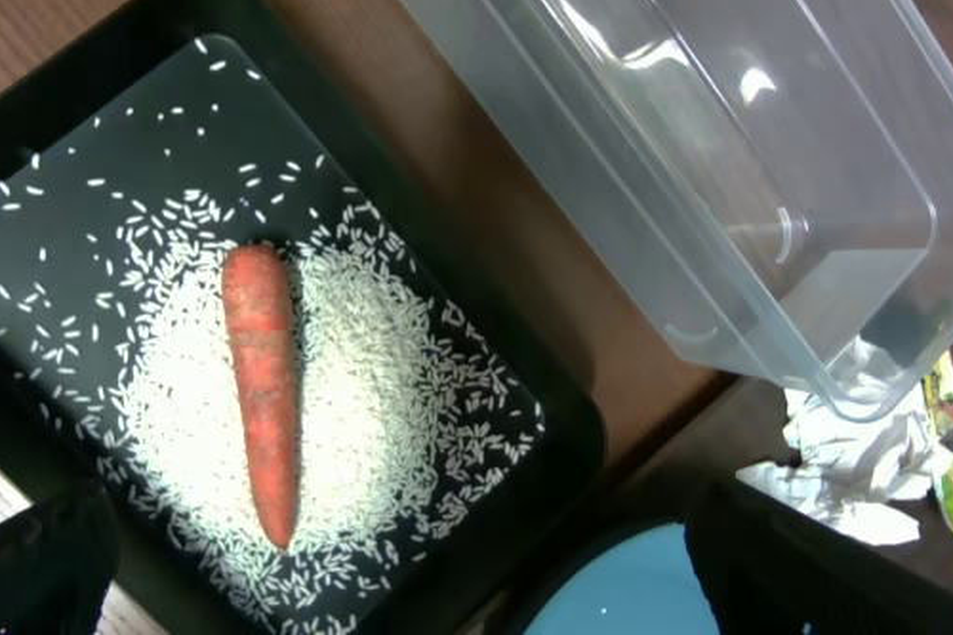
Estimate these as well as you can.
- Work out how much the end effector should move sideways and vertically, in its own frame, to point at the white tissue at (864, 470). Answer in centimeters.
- right 25.6 cm, then down 16.2 cm
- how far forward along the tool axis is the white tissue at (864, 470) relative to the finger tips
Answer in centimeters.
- 18.8 cm
